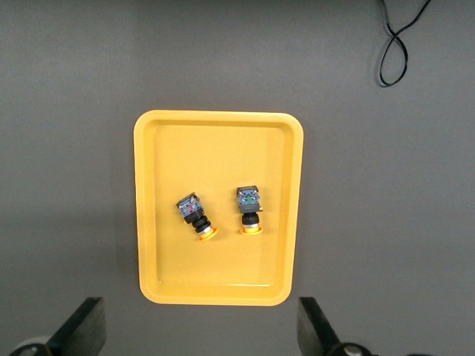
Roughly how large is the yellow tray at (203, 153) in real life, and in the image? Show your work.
Physical size ~ 33.5 cm
Opposite edges: (214, 304), (219, 111)
Apparent size = sqrt((219 - 214)**2 + (304 - 111)**2) = 193 px
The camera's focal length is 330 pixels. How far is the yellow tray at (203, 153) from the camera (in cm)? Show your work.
Distance from the camera = focal length * physical size / apparent size = 330 * 33.5 / 193 = 57.3 cm
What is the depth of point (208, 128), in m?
0.538
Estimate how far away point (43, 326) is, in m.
0.629
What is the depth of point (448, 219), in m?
0.569
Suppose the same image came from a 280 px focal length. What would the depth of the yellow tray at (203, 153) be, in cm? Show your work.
Distance from the camera = focal length * physical size / apparent size = 280 * 33.5 / 193 = 48.6 cm
